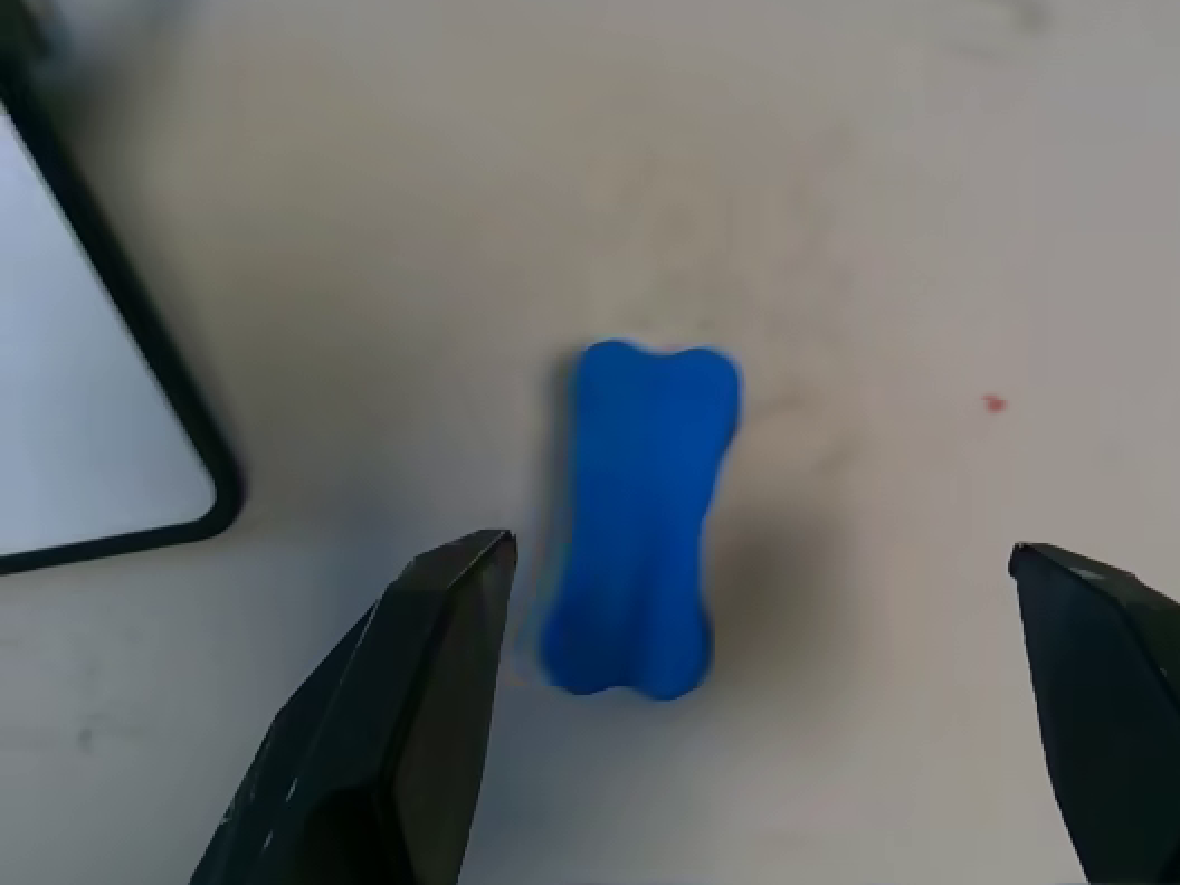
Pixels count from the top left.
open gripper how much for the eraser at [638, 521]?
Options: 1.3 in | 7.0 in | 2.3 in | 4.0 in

1.3 in

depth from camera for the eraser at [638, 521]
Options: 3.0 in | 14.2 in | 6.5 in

6.5 in

